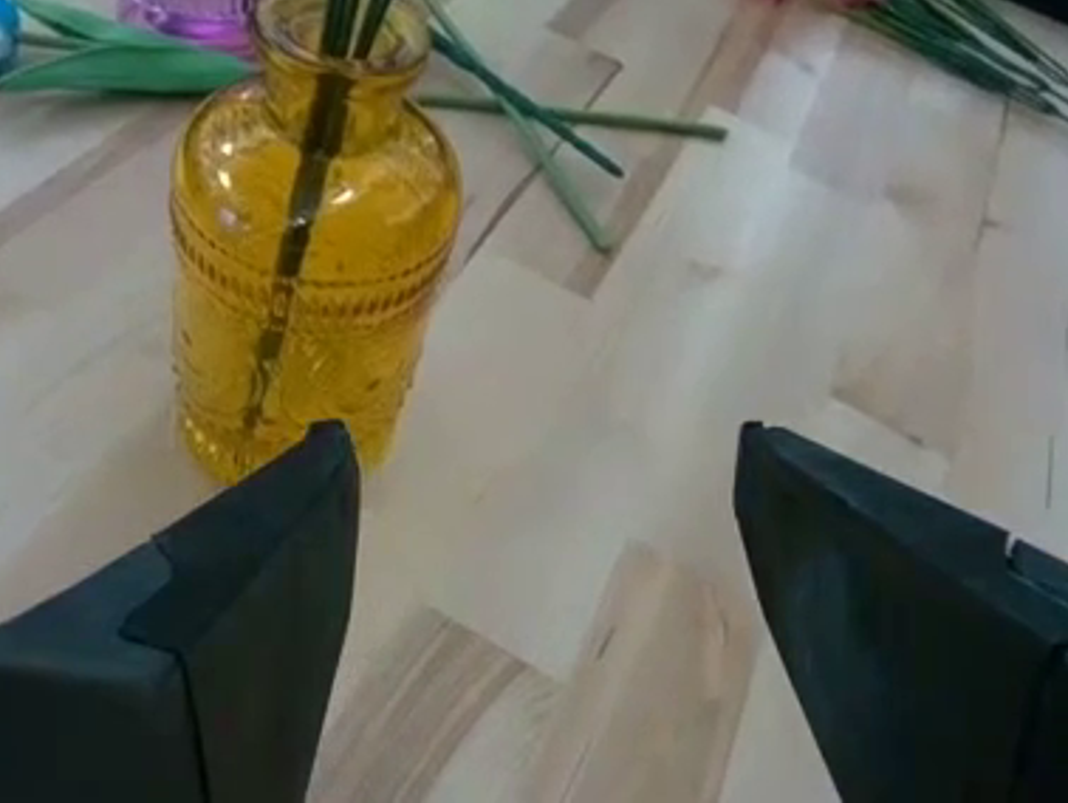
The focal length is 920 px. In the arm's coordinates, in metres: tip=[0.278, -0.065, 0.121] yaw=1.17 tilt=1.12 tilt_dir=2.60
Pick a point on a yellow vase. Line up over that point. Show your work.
Yellow vase: at (306, 236)
Going straight down, the gripper lands at: (360, 782)
Gap right in the picture ≈ -0.033 m
Gap up in the picture ≈ 0.078 m
Picture right, in the arm's axes = (cos(yaw), sin(yaw)) = (cos(1.17), sin(1.17)) = (0.390, 0.921)
Picture up, in the arm's axes = (-sin(yaw), cos(yaw)) = (-0.921, 0.390)
Move = gap right × picture right + gap up × picture up = -0.033 × (0.390, 0.921) + 0.078 × (-0.921, 0.390) = (-0.085, 0.000) m
Goal = tip + move = (0.278, -0.065) + (-0.085, 0.000) = (0.193, -0.065) m
Length of the move = √((-0.085)² + 0.000²) = 0.085 m
Lined up before moving (within 0.02 m)? 0.085 ≥ 0.02, so no
